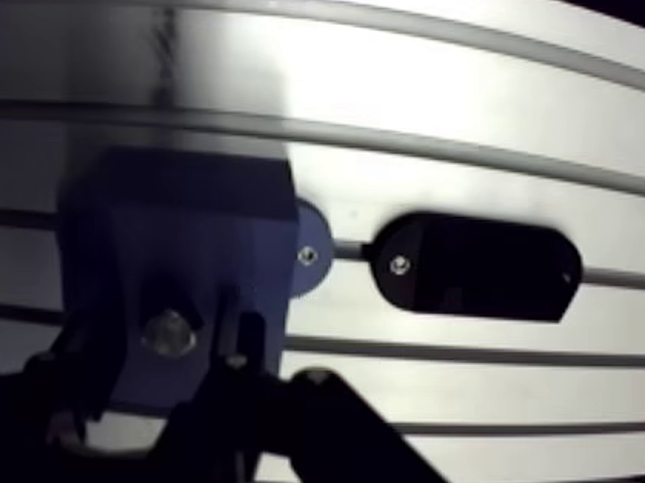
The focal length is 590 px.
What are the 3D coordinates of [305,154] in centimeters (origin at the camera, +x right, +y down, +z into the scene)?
(-0.7, -3.5, 23.9)

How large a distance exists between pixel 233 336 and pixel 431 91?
0.13m

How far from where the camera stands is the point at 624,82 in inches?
9.59

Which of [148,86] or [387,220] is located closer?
[148,86]

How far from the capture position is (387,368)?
28.5 centimetres

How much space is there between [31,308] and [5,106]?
0.10 metres

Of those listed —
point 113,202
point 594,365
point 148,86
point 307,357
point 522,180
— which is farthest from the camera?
point 594,365

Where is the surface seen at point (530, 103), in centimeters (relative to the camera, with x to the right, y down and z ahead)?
(9.0, -5.9, 23.8)

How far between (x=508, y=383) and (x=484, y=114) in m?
0.14

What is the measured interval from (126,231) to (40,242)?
0.10 m

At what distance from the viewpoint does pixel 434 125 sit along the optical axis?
9.39 inches

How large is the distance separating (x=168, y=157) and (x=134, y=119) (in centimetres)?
2.9

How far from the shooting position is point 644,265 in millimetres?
277

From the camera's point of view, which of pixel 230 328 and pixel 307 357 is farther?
pixel 307 357

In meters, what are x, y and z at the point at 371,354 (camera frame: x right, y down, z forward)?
(0.024, 0.055, 0.284)

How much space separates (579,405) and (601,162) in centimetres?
14.5

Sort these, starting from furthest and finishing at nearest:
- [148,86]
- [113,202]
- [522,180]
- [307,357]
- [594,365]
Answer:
[594,365]
[307,357]
[522,180]
[148,86]
[113,202]

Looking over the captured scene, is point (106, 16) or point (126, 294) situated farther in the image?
point (106, 16)

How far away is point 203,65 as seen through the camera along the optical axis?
22.0 centimetres

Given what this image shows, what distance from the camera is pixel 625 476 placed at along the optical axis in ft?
1.13

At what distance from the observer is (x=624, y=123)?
245 mm

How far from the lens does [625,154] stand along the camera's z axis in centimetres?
25.1

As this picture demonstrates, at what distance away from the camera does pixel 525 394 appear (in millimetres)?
302
